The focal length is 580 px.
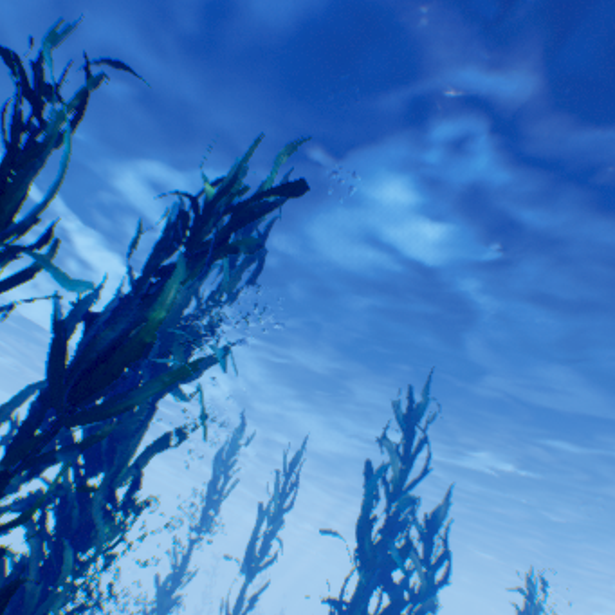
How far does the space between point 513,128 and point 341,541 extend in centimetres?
4764

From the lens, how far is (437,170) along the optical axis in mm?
9643

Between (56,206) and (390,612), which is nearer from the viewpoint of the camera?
(390,612)

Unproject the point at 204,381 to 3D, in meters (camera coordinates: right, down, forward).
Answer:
(-4.31, 3.17, 24.18)

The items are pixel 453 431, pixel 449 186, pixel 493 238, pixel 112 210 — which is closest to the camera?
pixel 449 186

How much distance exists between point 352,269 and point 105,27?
657cm

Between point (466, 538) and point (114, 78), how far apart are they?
2962cm

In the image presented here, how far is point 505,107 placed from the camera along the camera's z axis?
8.20m

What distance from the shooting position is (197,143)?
1132 cm

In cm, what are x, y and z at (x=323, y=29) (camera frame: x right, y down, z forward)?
(23, -384, 826)

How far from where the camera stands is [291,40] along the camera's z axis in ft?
28.2

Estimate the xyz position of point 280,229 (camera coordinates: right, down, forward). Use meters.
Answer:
(-0.58, -1.66, 12.75)

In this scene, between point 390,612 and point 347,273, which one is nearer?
point 390,612

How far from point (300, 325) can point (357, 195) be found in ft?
20.3

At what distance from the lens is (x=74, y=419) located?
3287 millimetres

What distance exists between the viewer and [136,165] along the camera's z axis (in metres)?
12.7

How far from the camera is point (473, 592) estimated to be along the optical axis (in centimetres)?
4768

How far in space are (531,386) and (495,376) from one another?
3.02 ft

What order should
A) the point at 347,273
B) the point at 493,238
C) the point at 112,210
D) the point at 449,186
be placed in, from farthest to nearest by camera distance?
the point at 112,210, the point at 347,273, the point at 493,238, the point at 449,186

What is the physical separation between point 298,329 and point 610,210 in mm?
9336

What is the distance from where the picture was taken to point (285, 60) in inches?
352

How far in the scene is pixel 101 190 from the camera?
46.3 feet

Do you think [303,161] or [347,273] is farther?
[347,273]
